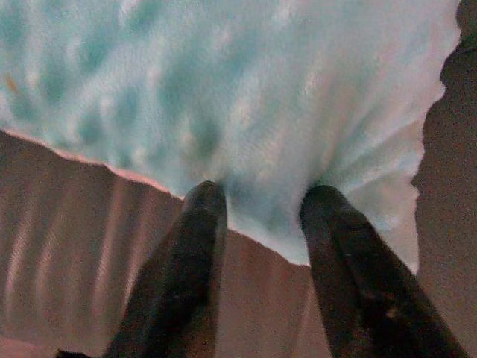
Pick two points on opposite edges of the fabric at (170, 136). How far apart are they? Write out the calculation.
Physical size ≈ 16.4 cm
Opposite edges: (21, 136), (421, 136)
Apparent size = 421 - 21 = 400 px
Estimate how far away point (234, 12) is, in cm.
7.9
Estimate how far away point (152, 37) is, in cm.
8.5
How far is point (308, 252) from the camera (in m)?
0.087
